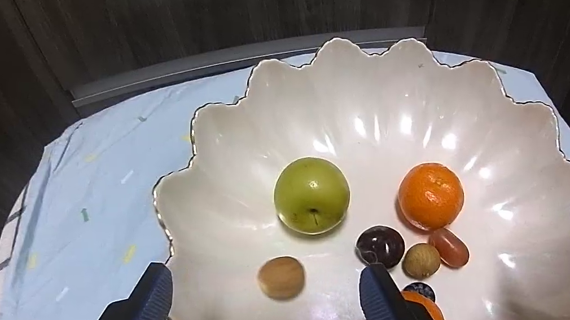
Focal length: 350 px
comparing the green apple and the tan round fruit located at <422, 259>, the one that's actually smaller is the tan round fruit.
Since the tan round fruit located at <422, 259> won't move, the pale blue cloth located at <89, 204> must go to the right in the image to meet it.
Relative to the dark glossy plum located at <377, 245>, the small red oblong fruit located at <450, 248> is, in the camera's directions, 0.050 m right, 0.004 m down and 0.003 m back.
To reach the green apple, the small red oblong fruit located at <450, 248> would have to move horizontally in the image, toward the left.
